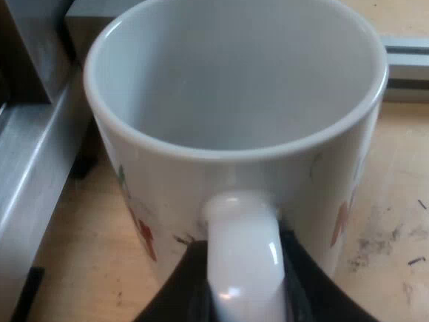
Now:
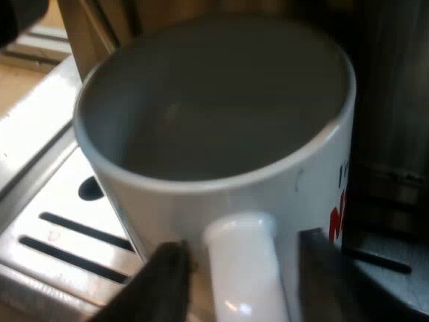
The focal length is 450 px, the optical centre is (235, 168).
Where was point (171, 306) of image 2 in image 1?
on the gripper
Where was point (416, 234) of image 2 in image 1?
out of view
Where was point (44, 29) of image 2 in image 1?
out of view
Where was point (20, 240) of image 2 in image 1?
out of view
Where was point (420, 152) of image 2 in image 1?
out of view
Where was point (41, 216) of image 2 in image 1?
out of view
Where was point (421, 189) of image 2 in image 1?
out of view
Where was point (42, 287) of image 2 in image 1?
out of view
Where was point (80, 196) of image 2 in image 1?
out of view
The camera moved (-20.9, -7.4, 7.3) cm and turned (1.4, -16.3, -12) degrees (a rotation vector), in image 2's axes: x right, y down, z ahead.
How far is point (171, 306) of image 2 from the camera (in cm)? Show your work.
Same point in image 1: it moves with the camera, so can't triangulate
Depth ≈ 9.2 cm
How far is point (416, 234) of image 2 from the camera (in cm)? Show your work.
Same point in image 1: out of view, so can't triangulate
Depth ≈ 20.6 cm
